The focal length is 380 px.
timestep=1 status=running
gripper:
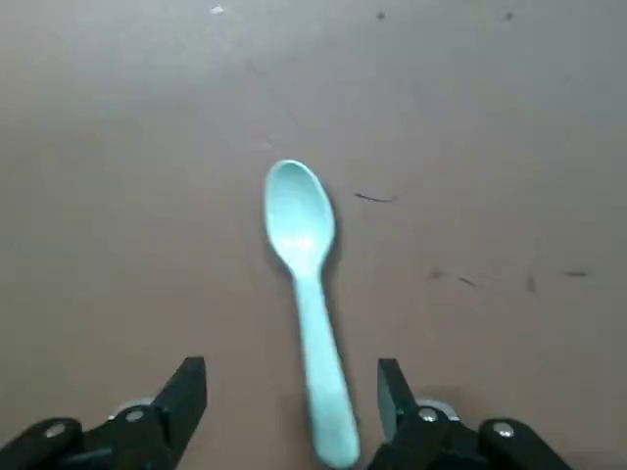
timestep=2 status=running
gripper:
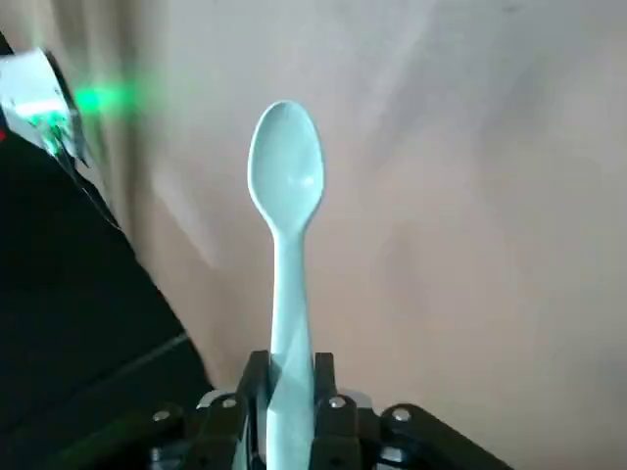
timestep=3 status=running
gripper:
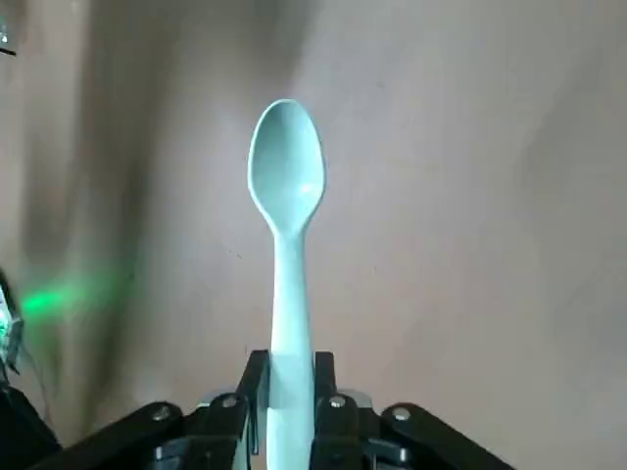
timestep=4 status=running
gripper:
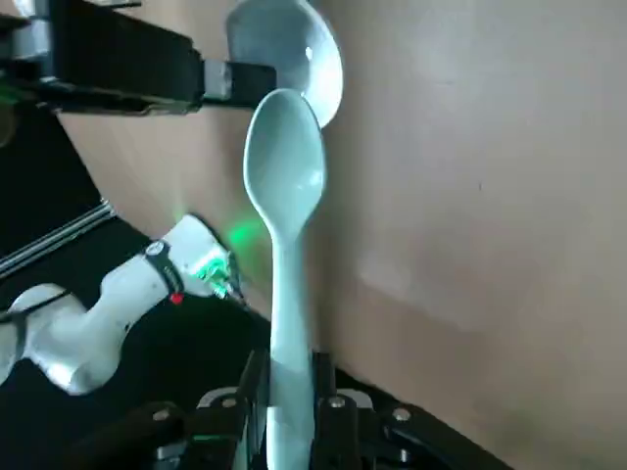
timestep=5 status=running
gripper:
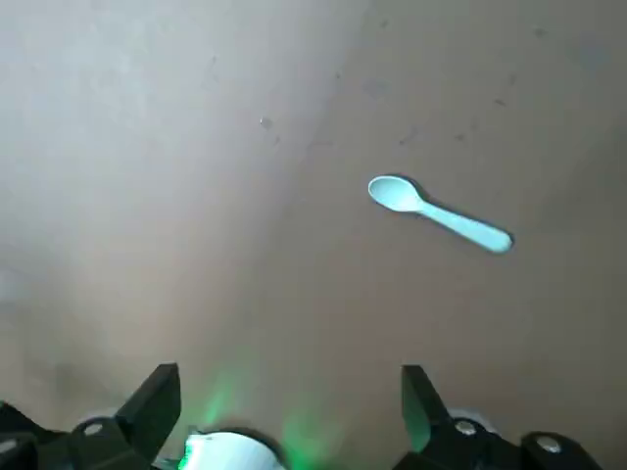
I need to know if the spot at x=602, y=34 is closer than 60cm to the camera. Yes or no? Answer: yes
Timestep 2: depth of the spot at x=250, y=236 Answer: roughly 39.1cm
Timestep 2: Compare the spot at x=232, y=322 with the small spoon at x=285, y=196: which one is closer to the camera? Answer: the small spoon at x=285, y=196
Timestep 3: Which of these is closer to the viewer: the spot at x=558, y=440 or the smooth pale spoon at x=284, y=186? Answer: the smooth pale spoon at x=284, y=186
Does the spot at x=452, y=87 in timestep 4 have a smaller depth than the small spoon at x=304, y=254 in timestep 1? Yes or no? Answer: no
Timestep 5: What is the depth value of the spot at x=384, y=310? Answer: roughly 46.5cm
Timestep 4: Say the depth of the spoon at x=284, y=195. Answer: roughly 16.9cm
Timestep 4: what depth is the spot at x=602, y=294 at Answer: roughly 35.0cm
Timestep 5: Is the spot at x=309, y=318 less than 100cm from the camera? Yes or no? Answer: yes
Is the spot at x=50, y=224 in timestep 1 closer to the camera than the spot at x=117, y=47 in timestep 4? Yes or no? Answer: no
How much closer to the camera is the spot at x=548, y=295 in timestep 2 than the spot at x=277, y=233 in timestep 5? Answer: 25.1cm
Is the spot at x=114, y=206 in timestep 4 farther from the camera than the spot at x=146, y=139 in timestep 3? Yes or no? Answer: yes
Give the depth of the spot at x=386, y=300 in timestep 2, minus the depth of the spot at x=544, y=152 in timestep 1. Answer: 10.4cm
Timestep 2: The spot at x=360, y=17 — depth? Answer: roughly 20.8cm
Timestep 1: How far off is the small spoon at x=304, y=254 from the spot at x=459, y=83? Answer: roughly 10.8cm
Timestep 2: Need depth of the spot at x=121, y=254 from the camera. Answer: roughly 80.1cm
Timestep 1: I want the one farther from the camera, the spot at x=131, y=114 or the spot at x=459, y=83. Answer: the spot at x=131, y=114
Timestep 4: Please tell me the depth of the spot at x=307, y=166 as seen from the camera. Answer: roughly 17.2cm
